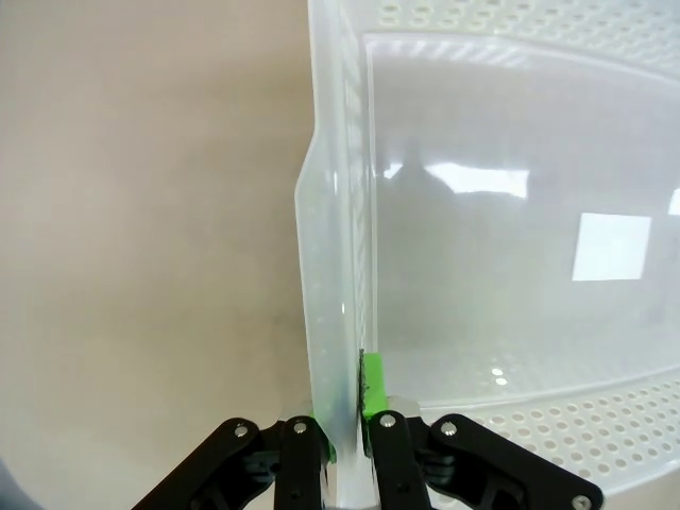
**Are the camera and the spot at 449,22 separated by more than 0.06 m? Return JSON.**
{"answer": true}

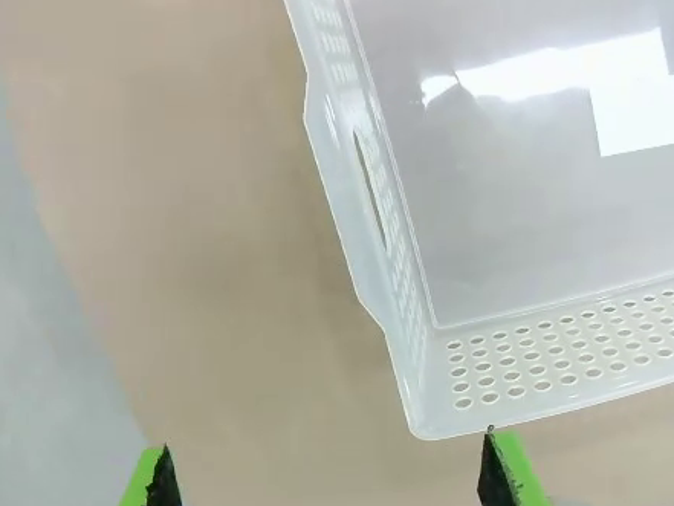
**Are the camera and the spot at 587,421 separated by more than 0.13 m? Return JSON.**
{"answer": true}

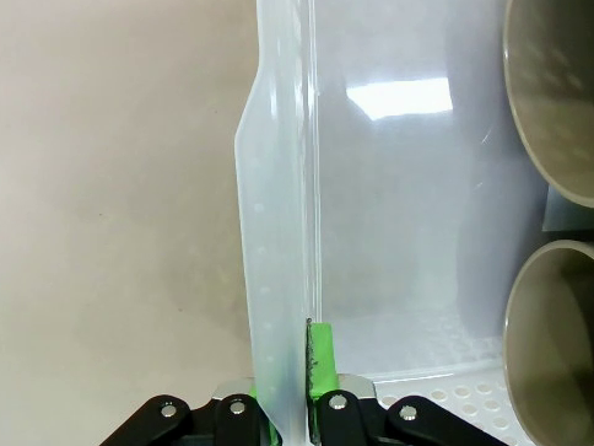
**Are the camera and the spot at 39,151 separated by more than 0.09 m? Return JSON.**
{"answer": true}

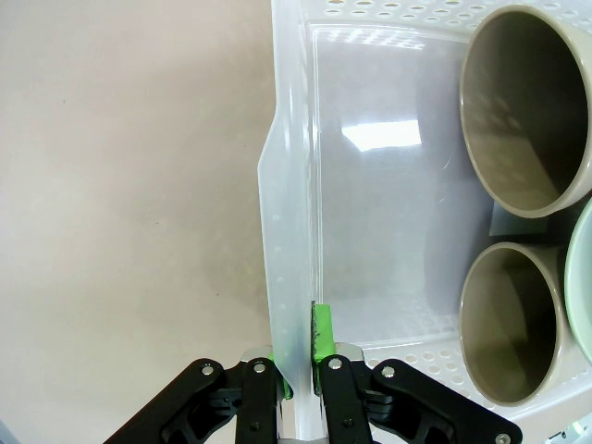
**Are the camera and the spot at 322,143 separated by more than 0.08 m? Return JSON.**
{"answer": true}

